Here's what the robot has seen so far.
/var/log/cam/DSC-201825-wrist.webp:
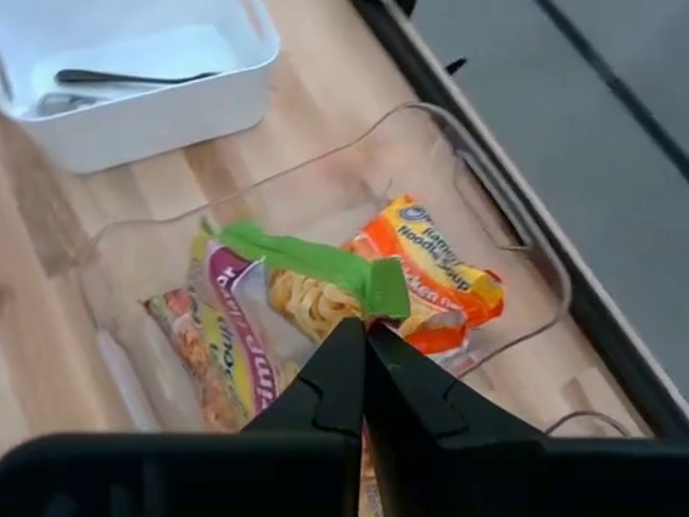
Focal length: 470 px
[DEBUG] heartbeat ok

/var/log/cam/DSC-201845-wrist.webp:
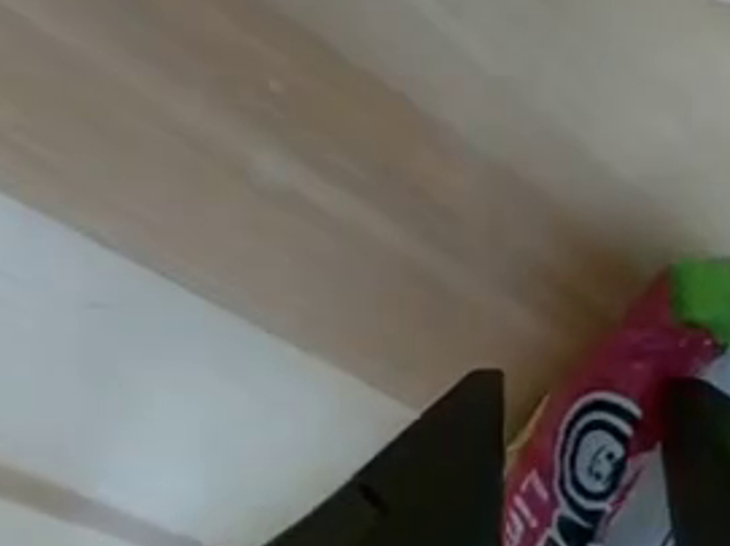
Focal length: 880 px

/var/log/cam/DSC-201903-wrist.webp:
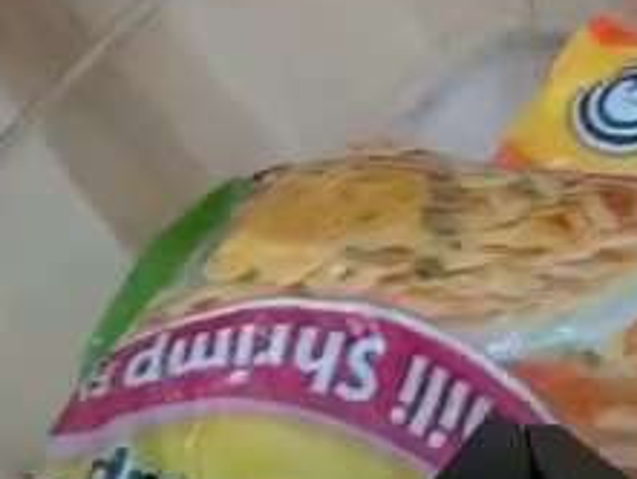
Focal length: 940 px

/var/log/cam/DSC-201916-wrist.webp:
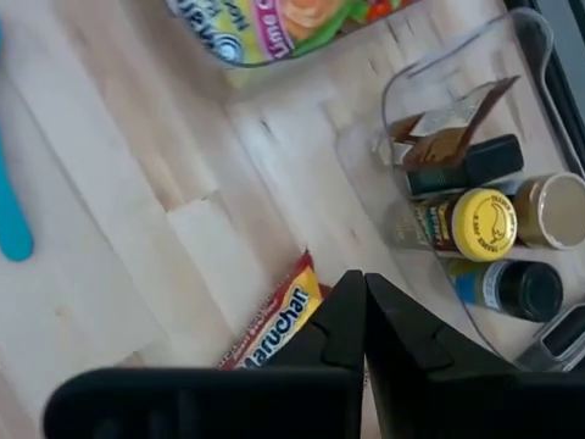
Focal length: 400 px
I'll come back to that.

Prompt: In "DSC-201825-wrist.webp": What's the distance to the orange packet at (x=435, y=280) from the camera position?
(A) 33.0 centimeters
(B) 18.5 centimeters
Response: (A) 33.0 centimeters

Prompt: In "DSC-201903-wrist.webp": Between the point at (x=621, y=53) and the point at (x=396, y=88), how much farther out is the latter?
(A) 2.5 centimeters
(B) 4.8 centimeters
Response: (B) 4.8 centimeters

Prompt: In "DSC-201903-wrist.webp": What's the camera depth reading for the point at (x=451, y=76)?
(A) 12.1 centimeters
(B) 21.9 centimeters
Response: (B) 21.9 centimeters

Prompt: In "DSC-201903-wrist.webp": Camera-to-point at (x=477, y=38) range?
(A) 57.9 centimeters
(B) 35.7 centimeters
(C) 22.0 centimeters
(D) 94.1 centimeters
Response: (C) 22.0 centimeters

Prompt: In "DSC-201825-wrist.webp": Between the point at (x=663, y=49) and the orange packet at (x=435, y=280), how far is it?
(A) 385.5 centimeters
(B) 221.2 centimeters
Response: (B) 221.2 centimeters

